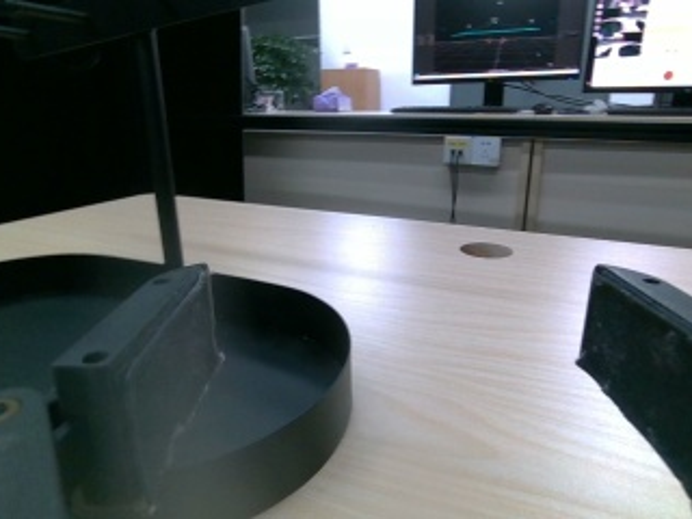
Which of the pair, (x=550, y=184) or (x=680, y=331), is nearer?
(x=680, y=331)

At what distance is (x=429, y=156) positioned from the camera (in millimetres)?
1519

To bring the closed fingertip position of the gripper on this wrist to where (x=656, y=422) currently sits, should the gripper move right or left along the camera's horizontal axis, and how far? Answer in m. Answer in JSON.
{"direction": "right", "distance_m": 0.041}

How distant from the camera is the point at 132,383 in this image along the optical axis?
0.219ft

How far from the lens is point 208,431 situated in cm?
20.3

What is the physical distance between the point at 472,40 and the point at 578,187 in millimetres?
731

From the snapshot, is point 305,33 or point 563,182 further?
point 305,33

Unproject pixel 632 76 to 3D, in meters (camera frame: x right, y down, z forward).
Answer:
(0.920, -0.587, 1.472)

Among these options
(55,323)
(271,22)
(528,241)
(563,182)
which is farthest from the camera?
(271,22)

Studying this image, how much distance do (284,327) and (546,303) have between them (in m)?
0.184

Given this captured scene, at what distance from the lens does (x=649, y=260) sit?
0.410 meters

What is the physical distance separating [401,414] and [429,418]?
13 mm

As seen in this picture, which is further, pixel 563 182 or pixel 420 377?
pixel 563 182

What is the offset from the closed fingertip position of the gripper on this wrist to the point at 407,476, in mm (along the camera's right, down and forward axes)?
(12, 77, 68)

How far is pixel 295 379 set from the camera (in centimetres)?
23.9

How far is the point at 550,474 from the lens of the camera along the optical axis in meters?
0.180

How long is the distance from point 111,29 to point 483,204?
1.353m

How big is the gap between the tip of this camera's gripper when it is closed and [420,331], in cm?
18.7

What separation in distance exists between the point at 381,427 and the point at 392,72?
8.300 feet

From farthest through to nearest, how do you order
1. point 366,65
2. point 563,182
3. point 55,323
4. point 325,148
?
1. point 366,65
2. point 325,148
3. point 563,182
4. point 55,323

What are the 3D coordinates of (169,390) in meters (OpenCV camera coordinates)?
(-0.029, 0.022, 0.079)

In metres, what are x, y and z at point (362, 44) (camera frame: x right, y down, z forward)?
(0.090, -1.162, 2.527)

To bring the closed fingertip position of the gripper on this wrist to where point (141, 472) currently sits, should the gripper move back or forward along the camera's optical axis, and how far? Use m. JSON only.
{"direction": "back", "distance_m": 0.045}

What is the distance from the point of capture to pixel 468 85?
7.442 ft

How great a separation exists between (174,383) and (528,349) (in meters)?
0.234

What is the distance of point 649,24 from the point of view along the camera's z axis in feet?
4.620

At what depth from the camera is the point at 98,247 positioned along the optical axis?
487 millimetres
